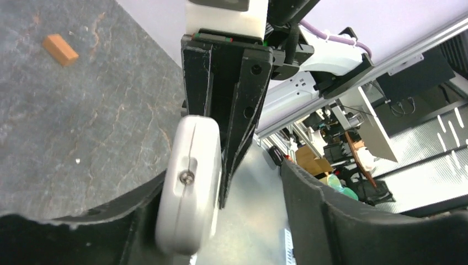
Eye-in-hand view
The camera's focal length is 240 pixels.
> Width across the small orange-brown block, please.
0.036 meters.
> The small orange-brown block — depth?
0.425 meters.
